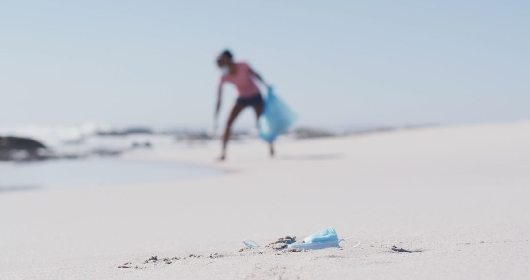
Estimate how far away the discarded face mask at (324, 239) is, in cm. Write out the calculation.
Edge pixels: (287, 246), (361, 241)
Real size: about 27.6 cm
Apparent size = sqrt((361 - 287)^2 + (246 - 241)^2) = 74 px
Focal length: about 490 px
Depth = focal length * real size / apparent size = 490 * 27.6 / 74 = 182.8 cm
